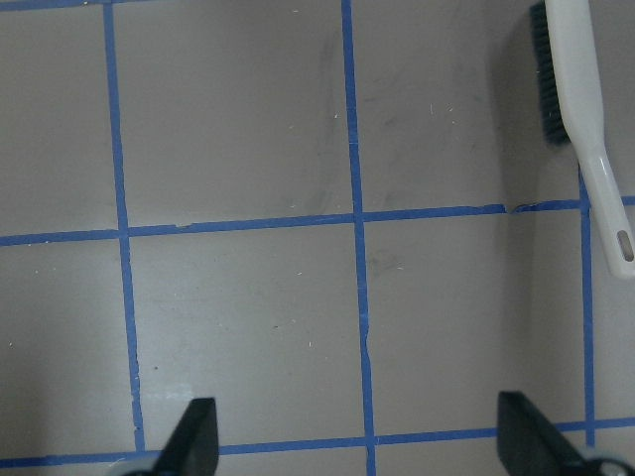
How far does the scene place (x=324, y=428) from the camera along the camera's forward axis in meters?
0.489

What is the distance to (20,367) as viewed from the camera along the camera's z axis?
1.580 ft

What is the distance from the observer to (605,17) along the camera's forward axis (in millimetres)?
473

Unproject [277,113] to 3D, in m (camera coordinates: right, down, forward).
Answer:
(-0.043, -0.128, 0.474)

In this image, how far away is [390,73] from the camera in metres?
0.474

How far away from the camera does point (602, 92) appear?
0.477m

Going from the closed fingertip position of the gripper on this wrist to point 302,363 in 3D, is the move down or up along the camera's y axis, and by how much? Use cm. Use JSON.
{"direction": "down", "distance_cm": 7.5}

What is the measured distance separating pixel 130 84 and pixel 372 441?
45.0cm

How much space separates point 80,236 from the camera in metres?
0.476

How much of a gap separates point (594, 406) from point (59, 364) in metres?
0.570

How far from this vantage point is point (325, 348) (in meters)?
0.486

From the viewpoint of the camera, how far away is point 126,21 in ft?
1.534

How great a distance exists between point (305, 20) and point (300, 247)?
23.2cm

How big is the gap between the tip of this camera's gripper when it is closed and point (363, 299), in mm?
326

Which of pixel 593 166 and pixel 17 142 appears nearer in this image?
pixel 593 166

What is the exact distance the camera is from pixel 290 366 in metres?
0.486

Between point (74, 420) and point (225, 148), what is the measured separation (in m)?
0.329

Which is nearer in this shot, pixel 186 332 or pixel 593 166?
pixel 593 166

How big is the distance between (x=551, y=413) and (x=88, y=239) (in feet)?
1.709

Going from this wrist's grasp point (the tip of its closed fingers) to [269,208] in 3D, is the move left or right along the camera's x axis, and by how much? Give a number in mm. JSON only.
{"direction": "left", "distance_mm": 64}

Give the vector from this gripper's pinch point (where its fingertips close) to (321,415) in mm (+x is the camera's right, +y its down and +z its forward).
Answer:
(-9, 130, 329)

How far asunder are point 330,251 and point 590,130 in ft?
0.887

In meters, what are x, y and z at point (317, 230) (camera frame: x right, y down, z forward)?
(-0.003, -0.008, 0.480)

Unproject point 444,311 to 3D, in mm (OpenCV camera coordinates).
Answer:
(132, 78, 486)
